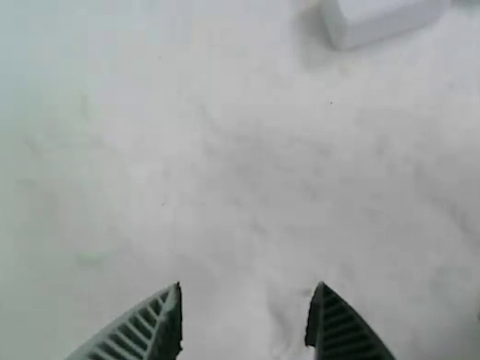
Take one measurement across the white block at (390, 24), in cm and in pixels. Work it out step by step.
True size ≈ 4.4 cm
Opposite edges: (325, 24), (429, 24)
Apparent size = 429 − 325 = 104 px
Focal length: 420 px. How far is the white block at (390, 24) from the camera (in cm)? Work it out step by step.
Depth = focal length × true size ÷ apparent size = 420 × 4.4 ÷ 104 = 17.8 cm
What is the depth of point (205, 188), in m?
0.186
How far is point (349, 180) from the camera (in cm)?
17.5
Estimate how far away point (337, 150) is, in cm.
17.8
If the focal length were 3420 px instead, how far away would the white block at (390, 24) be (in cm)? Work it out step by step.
Depth = focal length × true size ÷ apparent size = 3420 × 4.4 ÷ 104 = 144.7 cm
